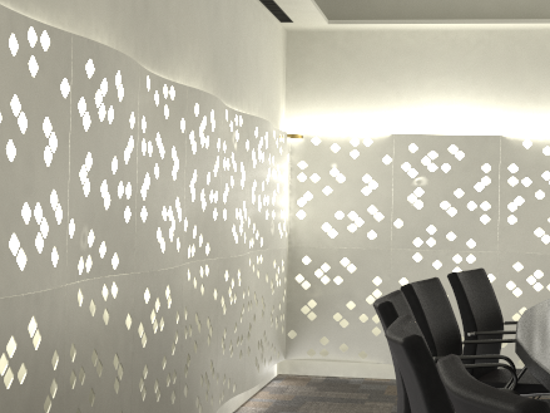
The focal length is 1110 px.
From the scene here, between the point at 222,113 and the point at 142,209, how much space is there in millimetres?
1196

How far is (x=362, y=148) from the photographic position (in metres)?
6.35

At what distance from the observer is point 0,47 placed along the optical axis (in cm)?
248

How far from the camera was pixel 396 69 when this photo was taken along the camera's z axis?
6444 millimetres

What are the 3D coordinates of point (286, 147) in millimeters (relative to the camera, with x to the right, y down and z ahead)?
(64, -335, 6319)

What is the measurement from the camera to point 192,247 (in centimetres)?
426

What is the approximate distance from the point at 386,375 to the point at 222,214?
219cm

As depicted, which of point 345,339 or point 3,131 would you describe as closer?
point 3,131

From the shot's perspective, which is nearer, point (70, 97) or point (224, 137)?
point (70, 97)

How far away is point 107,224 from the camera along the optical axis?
3.23 m

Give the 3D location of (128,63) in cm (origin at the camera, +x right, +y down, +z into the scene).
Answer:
(-44, -42, 330)

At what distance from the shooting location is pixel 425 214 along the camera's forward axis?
6.28 metres

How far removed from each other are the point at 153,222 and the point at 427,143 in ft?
9.64

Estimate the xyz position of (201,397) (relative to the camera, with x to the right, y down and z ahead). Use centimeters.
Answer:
(-29, 74, 432)

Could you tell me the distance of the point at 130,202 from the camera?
3.42 meters

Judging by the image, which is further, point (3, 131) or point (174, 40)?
point (174, 40)

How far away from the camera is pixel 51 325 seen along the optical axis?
276 centimetres

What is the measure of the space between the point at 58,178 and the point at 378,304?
866 mm

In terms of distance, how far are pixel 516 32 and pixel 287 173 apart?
1.54 metres

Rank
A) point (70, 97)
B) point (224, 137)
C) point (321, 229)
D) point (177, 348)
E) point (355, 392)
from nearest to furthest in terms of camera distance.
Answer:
point (70, 97), point (177, 348), point (224, 137), point (355, 392), point (321, 229)

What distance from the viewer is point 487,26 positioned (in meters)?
6.24

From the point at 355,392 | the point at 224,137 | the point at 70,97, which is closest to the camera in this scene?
the point at 70,97

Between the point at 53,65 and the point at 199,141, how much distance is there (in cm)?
148
